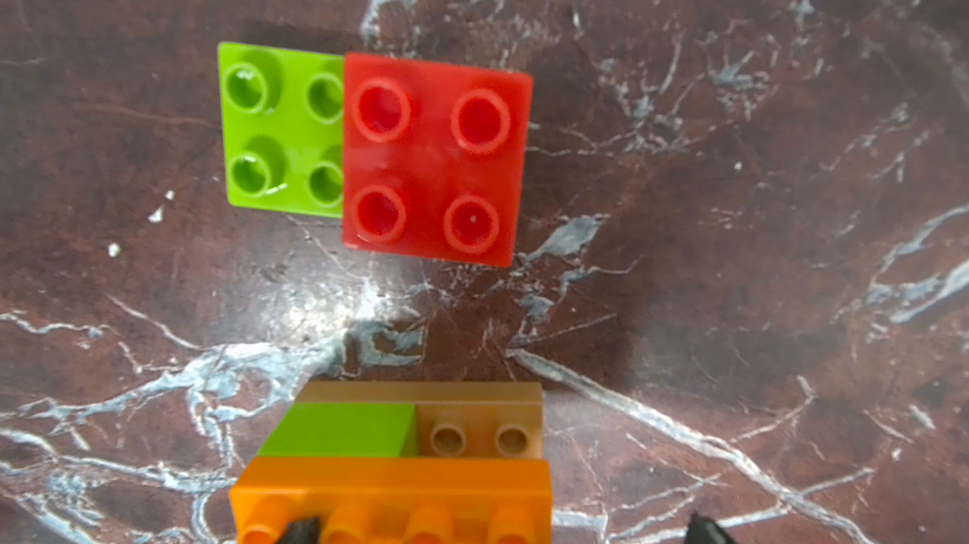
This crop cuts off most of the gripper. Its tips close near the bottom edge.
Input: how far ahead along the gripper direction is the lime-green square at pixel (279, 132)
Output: About 3.9 cm.
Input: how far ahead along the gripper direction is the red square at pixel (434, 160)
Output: About 1.9 cm.
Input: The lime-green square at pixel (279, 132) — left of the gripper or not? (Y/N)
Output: Y.
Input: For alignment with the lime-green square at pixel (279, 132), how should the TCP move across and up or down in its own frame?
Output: Left: 4.7 cm; up: 6.7 cm.
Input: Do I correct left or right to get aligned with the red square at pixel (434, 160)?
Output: Left.
